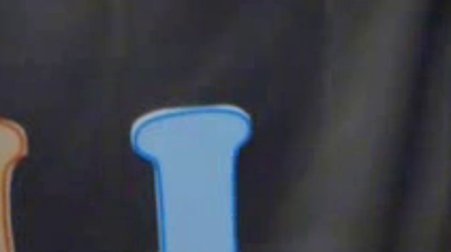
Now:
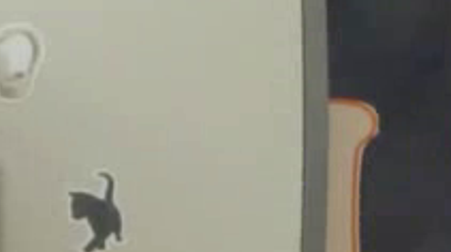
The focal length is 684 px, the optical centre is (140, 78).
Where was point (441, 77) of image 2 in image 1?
[96, 90]
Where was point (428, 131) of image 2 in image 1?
[84, 147]
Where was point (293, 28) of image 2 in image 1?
out of view
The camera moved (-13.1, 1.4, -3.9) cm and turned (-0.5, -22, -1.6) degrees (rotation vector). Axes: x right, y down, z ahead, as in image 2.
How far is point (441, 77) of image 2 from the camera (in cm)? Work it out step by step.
Same point in image 1: (96, 90)
Lens distortion: too large to triangulate
Depth ≈ 82.6 cm
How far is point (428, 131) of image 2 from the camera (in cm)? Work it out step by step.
Same point in image 1: (84, 147)
Lens distortion: too large to triangulate
Depth ≈ 82.4 cm
